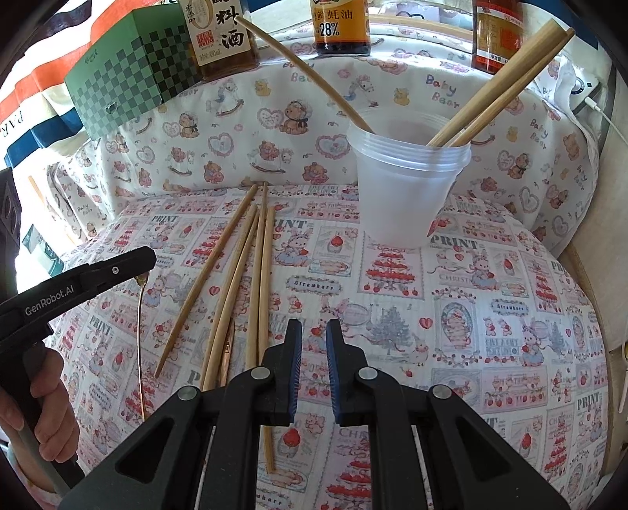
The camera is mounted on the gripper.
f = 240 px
1. How far is pixel <310, 327> from me, looking through this camera, in cm?
The depth is 17.2 cm.
2. Estimate the camera's range to pixel <243, 199>. I need it in cm.
Approximately 27.0 cm.
3. How far does the camera sit from pixel <380, 358>, in cm?
Somewhere near 15.2 cm.
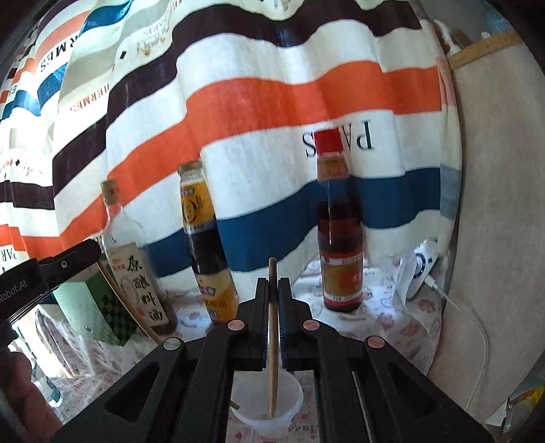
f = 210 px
4. How far is pixel <349, 66> from me, looking through this camera, in cm?
The depth is 17.3 cm.
5. Estimate the camera's range to pixel <307, 105>. I need it in cm.
Approximately 24.6 cm.
6. How far does the camera sit from pixel <306, 81>, in cm?
Somewhere near 23.6 cm.
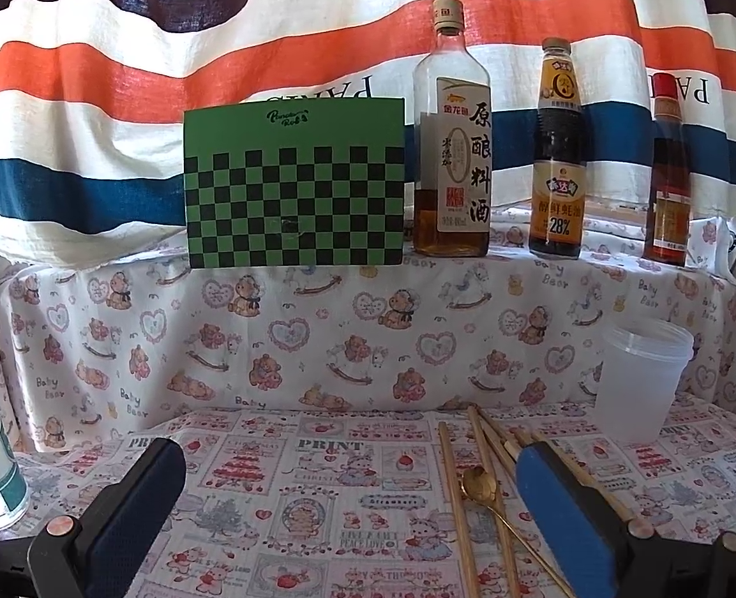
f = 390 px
7. How far is pixel <540, 192> from me, looking through this camera, in cm?
The depth is 37.3 cm.
8. Estimate the camera's range to pixel <73, 154>. I need it in cm.
Approximately 29.5 cm.
9. How far does the camera sit from pixel <497, 97>, in cm?
Somewhere near 36.2 cm.
